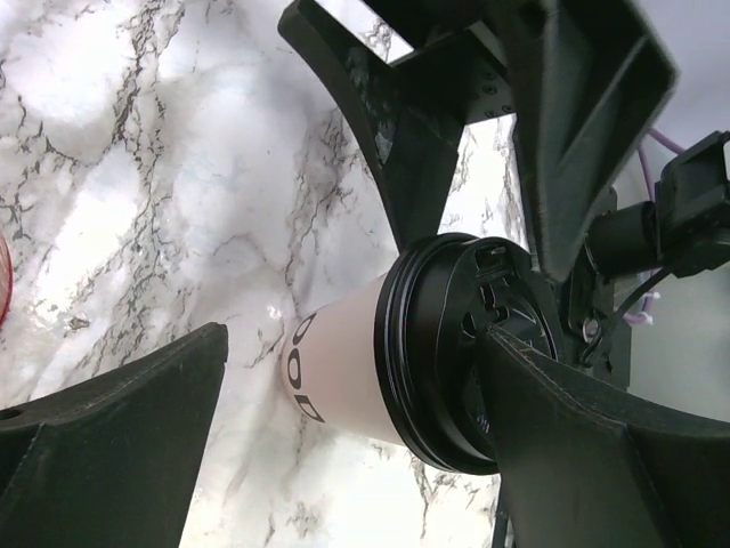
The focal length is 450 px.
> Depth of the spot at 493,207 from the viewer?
The spot at 493,207 sits about 0.374 metres away.
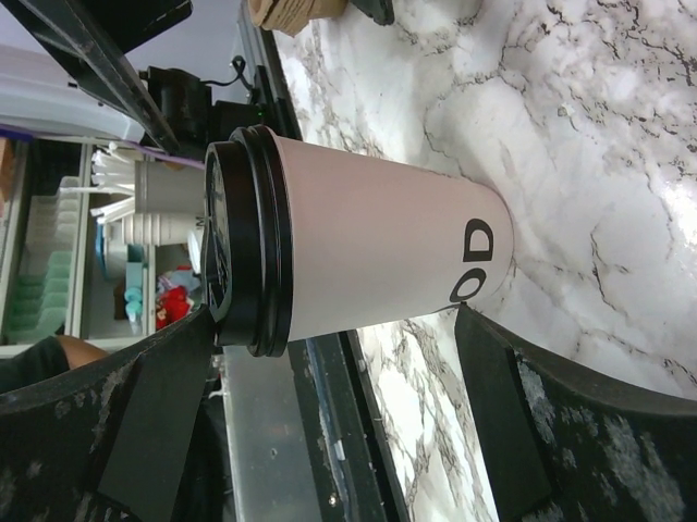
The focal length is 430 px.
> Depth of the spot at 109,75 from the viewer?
The spot at 109,75 sits about 0.135 metres away.
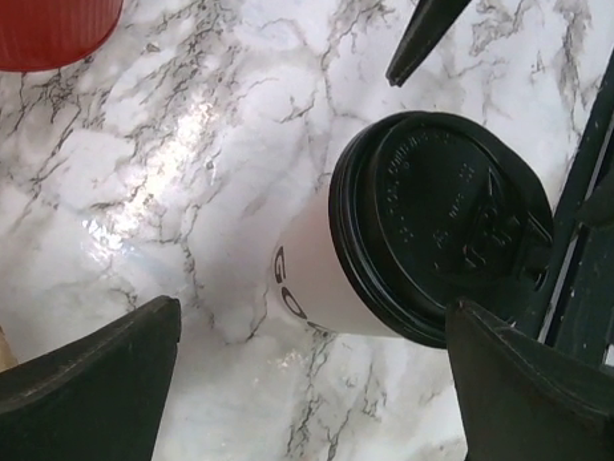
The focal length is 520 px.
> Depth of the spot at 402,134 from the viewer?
The spot at 402,134 sits about 0.181 metres away.
